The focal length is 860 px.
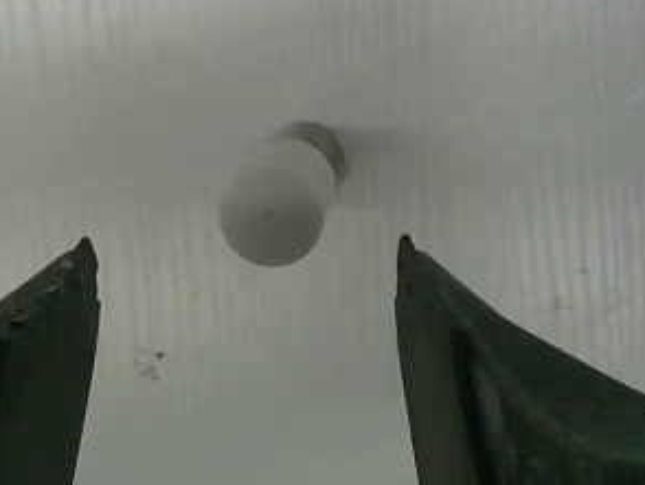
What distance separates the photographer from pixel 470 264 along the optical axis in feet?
0.826

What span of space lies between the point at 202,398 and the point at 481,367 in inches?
7.42

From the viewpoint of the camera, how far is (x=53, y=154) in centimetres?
25.5

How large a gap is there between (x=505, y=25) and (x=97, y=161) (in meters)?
0.124

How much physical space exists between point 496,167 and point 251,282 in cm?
7.9

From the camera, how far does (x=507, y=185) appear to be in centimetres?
24.5

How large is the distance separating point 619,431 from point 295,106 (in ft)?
0.593

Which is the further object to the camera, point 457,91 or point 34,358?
point 457,91

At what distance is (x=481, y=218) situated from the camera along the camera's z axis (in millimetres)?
248

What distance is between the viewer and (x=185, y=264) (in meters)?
0.260

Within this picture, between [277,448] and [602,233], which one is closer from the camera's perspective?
[602,233]

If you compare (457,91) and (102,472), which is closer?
(457,91)

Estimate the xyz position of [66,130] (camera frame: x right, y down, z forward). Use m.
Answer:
(-0.077, -0.033, 0.252)

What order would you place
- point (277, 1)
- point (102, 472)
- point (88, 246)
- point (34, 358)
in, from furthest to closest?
1. point (102, 472)
2. point (88, 246)
3. point (277, 1)
4. point (34, 358)

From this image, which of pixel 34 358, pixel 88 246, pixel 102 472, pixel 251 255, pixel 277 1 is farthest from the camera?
pixel 102 472

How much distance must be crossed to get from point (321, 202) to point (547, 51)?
0.087m

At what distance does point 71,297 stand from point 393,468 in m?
0.165

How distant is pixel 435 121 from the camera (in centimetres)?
24.2

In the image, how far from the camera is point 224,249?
25.8cm

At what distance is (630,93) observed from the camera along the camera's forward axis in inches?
9.24

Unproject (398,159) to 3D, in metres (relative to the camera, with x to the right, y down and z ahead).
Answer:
(0.021, -0.024, 0.246)

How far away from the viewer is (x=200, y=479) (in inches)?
11.00

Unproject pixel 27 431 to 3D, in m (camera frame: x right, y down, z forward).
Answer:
(-0.036, 0.023, 0.107)
